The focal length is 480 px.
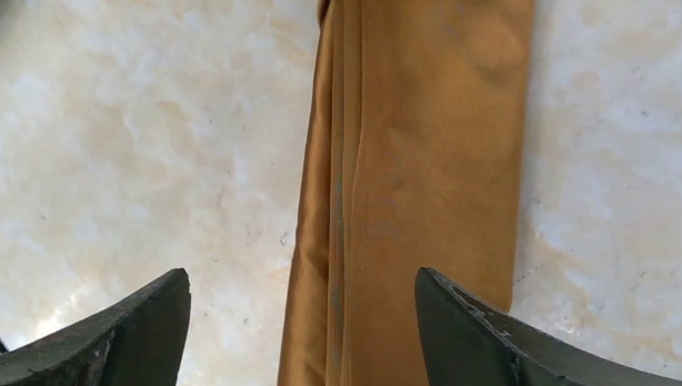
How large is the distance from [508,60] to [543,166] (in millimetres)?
45

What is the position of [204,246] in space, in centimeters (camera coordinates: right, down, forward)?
(-6.9, 2.7, 23.8)

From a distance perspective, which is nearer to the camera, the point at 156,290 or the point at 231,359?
the point at 156,290

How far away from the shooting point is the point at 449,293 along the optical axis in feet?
0.39

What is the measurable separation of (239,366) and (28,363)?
173 millimetres

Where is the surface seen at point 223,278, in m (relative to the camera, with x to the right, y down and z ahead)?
(-0.059, 0.043, 0.236)

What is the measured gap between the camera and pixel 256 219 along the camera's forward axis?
231 mm

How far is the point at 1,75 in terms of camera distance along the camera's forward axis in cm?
26.7

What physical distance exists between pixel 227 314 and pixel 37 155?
14.4 centimetres

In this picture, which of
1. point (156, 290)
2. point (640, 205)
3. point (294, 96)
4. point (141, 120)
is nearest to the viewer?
point (156, 290)

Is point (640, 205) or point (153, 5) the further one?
point (153, 5)

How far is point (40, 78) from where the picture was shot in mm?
261

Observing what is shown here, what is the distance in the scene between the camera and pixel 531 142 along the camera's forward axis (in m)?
0.20

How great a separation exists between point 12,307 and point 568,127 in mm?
309

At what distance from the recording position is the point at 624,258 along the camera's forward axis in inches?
7.63

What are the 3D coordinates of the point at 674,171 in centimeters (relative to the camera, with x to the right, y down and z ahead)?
(12.7, -0.8, 18.9)

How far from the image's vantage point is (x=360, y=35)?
0.20 meters

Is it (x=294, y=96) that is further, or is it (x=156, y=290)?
(x=294, y=96)

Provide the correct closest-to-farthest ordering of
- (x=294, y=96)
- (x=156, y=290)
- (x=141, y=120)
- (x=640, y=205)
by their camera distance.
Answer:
(x=156, y=290) < (x=640, y=205) < (x=294, y=96) < (x=141, y=120)

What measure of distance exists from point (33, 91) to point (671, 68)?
0.31m

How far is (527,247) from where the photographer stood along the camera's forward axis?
20.2 centimetres

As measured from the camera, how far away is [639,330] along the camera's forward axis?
0.632 feet

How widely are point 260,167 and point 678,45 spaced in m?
0.18
